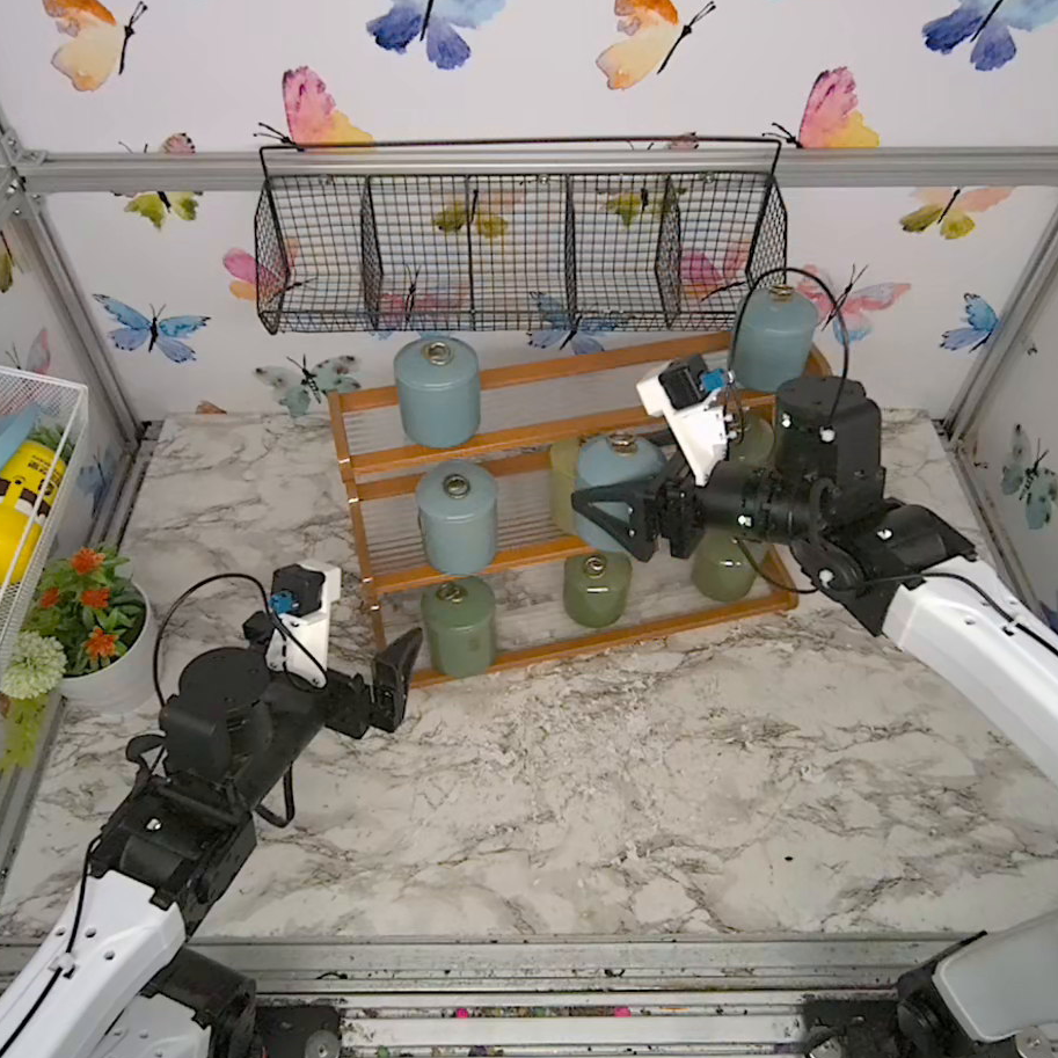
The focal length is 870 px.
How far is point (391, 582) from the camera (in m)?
0.875
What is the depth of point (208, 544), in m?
1.114
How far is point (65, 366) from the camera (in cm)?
110.2
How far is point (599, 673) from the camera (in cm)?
99.2
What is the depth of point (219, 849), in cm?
56.3
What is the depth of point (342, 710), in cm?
68.3
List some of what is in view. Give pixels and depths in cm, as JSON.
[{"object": "potted orange flower plant", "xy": [86, 640], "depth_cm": 86.4}, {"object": "green canister", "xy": [459, 611], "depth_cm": 92.1}]
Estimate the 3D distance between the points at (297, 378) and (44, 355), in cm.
31.1
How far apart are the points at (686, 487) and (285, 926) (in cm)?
56.1
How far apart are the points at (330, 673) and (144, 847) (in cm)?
17.9
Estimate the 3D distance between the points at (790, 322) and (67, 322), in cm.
86.0
